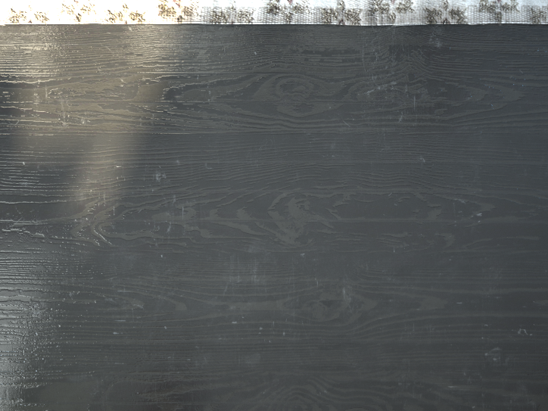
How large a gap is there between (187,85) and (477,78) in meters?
0.74

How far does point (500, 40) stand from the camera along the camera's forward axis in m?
1.72

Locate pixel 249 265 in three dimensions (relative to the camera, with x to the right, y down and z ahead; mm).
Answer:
(-63, 153, 1711)

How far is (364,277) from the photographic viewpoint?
1.71 m

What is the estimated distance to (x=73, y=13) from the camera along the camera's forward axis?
1.72 metres

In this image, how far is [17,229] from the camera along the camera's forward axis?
5.62 ft

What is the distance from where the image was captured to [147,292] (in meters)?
1.71

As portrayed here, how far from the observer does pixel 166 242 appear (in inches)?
67.4

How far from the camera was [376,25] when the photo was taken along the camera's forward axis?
1.72m

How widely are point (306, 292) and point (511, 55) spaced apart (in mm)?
800

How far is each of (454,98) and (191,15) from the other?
2.31 feet

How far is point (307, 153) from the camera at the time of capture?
5.63 ft

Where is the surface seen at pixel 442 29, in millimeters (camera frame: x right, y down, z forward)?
(430, -448, 1722)

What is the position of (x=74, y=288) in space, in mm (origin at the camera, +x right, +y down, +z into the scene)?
(-509, 211, 1710)

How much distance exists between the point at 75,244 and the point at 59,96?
379 millimetres

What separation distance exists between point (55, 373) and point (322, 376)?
68cm

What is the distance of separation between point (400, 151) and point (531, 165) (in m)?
0.34

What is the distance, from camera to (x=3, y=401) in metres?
1.70
